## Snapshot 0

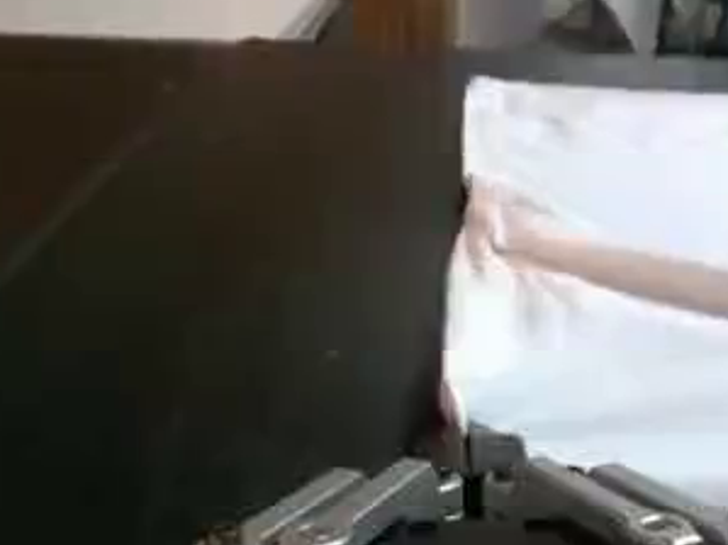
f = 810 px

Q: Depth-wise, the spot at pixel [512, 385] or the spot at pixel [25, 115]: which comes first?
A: spot at pixel [512, 385]
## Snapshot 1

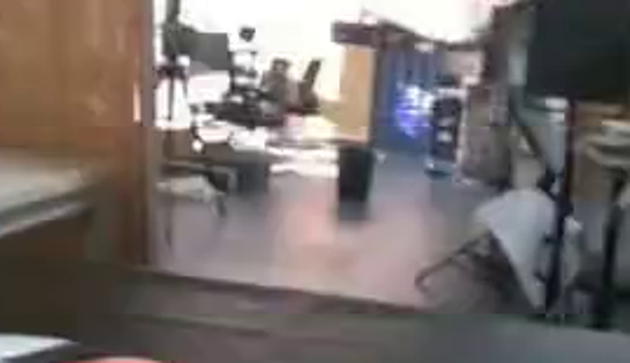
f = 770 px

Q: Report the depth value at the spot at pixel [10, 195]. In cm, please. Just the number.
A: 108.8
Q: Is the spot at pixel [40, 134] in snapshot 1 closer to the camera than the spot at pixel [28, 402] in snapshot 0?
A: Nope
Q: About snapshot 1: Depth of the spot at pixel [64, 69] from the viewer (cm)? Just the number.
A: 152.8
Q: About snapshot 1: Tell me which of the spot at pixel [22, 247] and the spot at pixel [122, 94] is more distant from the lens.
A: spot at pixel [122, 94]
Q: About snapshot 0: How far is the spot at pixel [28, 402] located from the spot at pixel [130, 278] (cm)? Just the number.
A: 7.7
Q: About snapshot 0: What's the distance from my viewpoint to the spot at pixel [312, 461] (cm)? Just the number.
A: 23.9
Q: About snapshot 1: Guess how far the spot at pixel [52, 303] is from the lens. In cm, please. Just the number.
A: 65.8
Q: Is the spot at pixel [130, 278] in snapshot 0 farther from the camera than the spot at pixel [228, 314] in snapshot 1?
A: Nope
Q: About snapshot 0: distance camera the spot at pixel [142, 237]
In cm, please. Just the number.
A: 36.1
